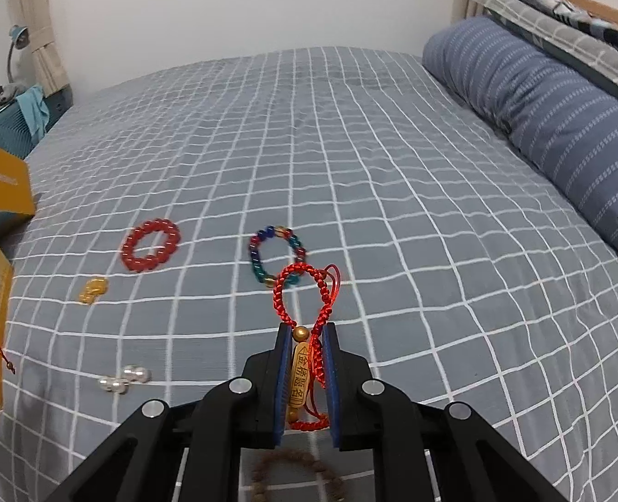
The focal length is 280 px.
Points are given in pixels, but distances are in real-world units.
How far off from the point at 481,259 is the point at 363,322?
0.139 metres

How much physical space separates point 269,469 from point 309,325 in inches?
4.17

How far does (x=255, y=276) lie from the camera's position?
234 millimetres

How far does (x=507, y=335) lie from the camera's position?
18.3cm

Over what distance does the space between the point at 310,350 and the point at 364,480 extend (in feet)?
0.324

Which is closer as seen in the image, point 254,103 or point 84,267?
point 84,267

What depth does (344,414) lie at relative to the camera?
6.8cm

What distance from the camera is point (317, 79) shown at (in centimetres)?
68.8

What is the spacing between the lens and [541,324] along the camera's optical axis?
186 mm

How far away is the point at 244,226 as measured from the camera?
0.920ft

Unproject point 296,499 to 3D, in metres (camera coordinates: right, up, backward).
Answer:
(-0.008, -0.146, -0.119)

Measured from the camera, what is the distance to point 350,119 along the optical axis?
50.8 cm

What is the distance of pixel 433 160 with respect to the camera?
15.41 inches

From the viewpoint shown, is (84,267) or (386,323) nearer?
(386,323)

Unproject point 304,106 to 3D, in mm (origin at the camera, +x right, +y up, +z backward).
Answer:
(-10, 320, -567)

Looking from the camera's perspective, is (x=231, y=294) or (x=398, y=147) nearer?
(x=231, y=294)

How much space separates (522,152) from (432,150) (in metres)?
0.229

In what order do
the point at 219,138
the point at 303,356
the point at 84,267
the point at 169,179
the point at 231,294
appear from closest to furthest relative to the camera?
the point at 303,356
the point at 231,294
the point at 84,267
the point at 169,179
the point at 219,138

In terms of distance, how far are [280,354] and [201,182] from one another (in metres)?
0.320

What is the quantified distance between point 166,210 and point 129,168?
0.194 m

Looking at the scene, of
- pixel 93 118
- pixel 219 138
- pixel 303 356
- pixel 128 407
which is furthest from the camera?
pixel 93 118

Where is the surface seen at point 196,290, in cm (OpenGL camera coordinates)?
(-9.5, -3.3, -22.3)

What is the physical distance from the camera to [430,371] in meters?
0.172
